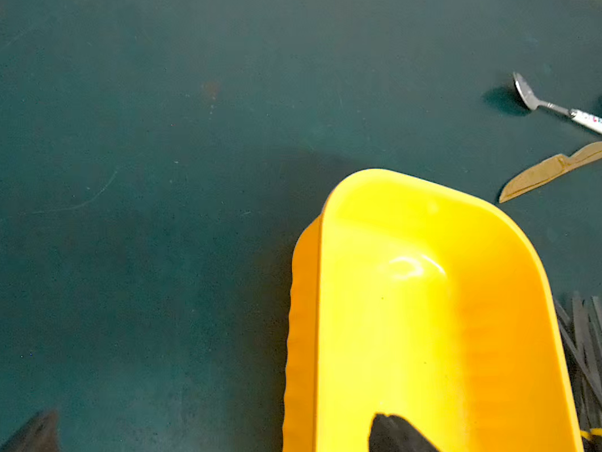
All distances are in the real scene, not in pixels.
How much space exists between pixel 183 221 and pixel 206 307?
0.181ft

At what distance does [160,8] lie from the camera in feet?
0.952

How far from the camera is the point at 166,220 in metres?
0.238

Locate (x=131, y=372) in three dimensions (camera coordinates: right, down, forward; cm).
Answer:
(-9.6, 7.7, 20.0)

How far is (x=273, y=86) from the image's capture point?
12.54 inches

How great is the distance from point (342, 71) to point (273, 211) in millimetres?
157

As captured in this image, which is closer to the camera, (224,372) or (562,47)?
(224,372)

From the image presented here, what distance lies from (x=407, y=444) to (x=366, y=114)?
305 mm

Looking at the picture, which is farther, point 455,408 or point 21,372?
point 455,408

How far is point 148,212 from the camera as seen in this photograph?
0.766 feet

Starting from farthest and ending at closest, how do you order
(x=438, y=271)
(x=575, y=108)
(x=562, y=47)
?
(x=562, y=47) → (x=575, y=108) → (x=438, y=271)

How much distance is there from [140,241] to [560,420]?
0.857ft

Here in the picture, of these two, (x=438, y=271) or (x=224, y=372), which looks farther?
(x=438, y=271)

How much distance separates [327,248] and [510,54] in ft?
1.342

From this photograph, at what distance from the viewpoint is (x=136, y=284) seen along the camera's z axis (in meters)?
0.216

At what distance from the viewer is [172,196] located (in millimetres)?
245

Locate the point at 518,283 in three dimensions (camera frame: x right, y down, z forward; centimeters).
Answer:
(13.9, 3.6, 29.0)

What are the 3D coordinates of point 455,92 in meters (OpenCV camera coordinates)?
(0.149, -0.126, 0.426)

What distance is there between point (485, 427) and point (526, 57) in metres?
0.408

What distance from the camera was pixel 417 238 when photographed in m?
0.311

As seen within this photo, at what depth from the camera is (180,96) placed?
273mm

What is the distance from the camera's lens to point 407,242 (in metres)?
0.314

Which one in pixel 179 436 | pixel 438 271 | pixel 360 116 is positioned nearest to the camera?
pixel 179 436
